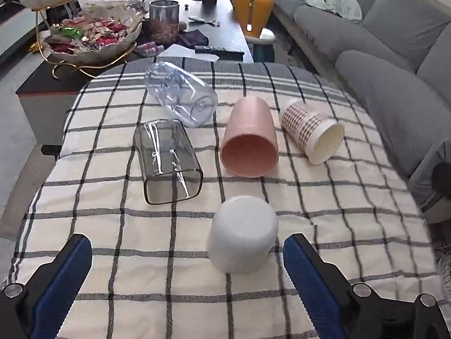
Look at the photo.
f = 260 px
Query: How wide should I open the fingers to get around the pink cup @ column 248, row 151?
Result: Approximately 2.5 in
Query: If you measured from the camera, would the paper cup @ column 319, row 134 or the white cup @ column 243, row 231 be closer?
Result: The white cup
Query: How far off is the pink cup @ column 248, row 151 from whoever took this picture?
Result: Approximately 12.9 in
